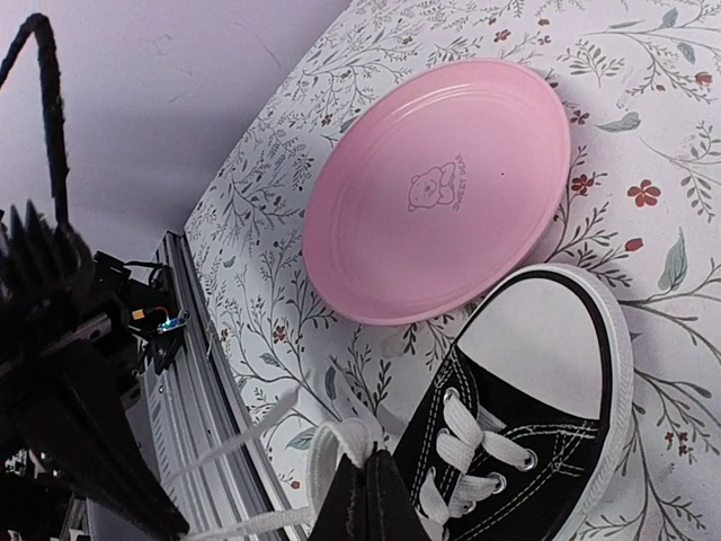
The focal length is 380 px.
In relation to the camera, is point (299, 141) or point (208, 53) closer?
point (299, 141)

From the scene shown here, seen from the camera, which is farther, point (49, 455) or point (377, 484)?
point (49, 455)

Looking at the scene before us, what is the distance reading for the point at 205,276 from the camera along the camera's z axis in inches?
17.66

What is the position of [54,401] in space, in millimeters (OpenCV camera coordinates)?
(-116, 50, 106)

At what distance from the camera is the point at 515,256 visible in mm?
164

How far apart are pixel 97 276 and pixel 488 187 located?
17.17 inches

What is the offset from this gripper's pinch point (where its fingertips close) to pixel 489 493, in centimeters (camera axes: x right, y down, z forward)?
(4.7, 3.4, 3.1)

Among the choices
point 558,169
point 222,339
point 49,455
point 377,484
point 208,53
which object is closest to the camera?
point 377,484

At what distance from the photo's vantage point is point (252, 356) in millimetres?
314

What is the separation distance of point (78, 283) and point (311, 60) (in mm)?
550

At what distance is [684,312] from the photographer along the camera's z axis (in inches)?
4.91

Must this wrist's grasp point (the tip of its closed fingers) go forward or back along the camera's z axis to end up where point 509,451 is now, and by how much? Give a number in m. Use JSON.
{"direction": "forward", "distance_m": 0.030}

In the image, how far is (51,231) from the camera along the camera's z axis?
0.074 metres

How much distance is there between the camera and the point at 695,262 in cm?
12.7

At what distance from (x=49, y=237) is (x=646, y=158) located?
24.8 centimetres

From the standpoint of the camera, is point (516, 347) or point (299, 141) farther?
point (299, 141)

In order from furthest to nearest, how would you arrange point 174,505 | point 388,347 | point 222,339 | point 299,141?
point 299,141, point 222,339, point 388,347, point 174,505

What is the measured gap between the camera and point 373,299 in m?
0.234

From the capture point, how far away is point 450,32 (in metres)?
0.321

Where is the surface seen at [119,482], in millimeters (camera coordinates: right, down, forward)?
(-91, 80, 109)

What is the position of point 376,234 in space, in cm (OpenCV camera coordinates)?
(1.0, -2.3, 26.5)

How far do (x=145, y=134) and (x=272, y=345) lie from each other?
493 mm

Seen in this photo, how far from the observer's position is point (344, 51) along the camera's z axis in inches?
18.24

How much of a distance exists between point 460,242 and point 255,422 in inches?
8.09

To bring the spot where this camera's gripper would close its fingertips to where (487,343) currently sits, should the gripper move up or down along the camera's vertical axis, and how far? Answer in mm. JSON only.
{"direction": "up", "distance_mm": 23}

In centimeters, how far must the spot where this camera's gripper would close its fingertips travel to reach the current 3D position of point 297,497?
16.8

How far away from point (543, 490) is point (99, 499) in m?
0.173
